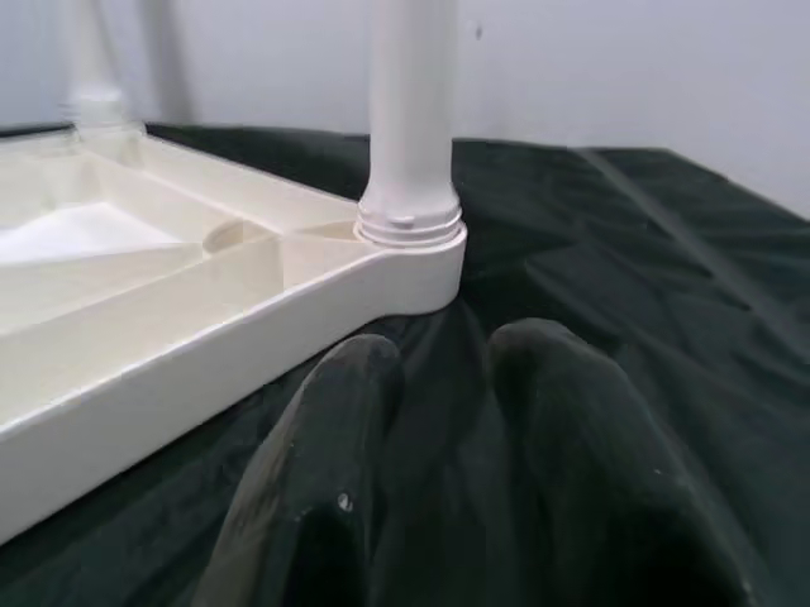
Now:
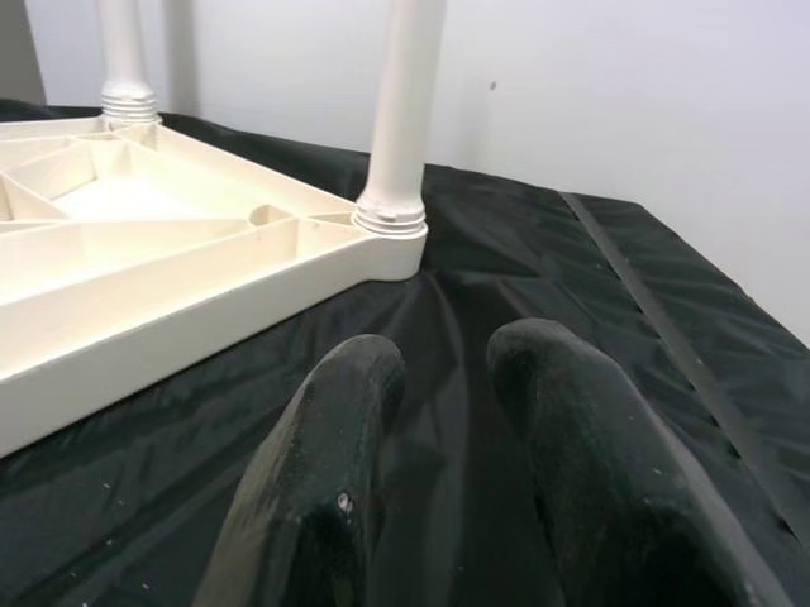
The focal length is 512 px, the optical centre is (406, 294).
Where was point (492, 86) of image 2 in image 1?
[479, 36]
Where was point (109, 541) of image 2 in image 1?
out of view
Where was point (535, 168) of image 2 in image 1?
[543, 123]
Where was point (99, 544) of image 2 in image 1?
out of view
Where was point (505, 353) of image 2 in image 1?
on the gripper
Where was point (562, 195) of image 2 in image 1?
[578, 150]
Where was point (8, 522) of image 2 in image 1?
out of view
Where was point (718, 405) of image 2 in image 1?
out of view
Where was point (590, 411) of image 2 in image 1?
on the gripper
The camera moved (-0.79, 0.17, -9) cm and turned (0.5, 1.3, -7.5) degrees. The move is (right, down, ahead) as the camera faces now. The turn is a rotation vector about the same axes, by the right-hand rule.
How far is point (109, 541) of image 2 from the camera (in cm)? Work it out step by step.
Same point in image 1: out of view, so can't triangulate
Depth by eye ≈ 16.2 cm
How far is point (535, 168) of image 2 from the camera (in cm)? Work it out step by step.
Same point in image 1: (543, 123)
Lens distortion: small
With the camera's turn undone = (543, 123) rotated by (-0.5, -1.3, 7.5) degrees = (551, 147)
Shift in y = 147 − 168 = -21 px
Pixels from centre = 147 − 294 = -147 px
Depth = (focal length × move down − pixels from centre × move ahead) ÷ shift = (512 × 0.17 − (-147) × (-9)) ÷ (-21) = (87.04 − 1323) ÷ (-21) = -1235.96 ÷ (-21) = 58.9 cm
